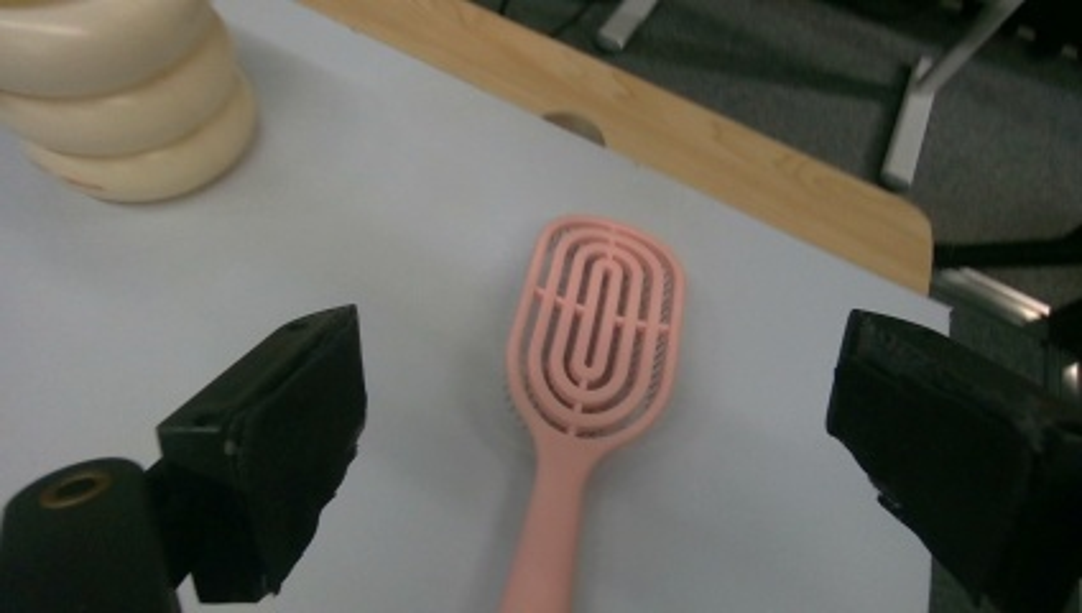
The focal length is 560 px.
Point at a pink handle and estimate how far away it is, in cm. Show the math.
Pixel: (557, 537)
Opposite edges: (523, 532), (575, 544)
Size in pixels = √((575 − 523)² + (544 − 532)²) = 53 px
True size ≈ 2.0 cm
Depth = focal length × true size ÷ size in pixels = 560 × 2.0 ÷ 53 = 21.1 cm
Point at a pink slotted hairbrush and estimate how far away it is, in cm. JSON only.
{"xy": [598, 317], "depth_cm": 24.7}
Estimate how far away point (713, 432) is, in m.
0.263
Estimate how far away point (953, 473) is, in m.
0.068
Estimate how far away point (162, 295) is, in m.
0.254
